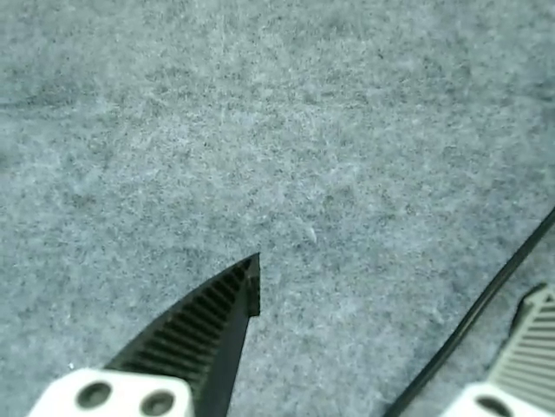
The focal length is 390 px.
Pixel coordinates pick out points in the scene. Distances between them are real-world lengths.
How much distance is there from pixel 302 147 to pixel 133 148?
0.072m

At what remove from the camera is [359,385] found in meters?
0.150

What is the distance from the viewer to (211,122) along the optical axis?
16.8 cm

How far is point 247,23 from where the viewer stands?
0.172 metres

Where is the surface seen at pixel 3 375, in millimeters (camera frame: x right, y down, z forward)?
(-114, 69, 162)

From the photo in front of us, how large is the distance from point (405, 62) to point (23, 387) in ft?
0.679

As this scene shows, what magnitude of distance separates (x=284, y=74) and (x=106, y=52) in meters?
0.081

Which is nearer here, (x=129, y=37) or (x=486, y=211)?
(x=486, y=211)

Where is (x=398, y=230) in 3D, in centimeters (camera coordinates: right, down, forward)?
(4.8, 0.9, 15.5)

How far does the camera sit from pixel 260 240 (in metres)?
0.159

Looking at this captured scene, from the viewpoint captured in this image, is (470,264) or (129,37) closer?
(470,264)

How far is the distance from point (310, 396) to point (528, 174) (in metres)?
0.121

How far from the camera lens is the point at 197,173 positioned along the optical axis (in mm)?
165

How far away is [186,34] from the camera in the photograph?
17.4 cm

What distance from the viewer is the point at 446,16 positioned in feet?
0.540

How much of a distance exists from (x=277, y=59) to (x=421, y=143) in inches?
2.76

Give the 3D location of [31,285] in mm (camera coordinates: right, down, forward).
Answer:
(-103, 32, 166)

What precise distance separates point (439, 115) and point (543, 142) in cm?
4.1

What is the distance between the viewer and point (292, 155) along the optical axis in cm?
16.2

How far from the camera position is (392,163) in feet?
0.520
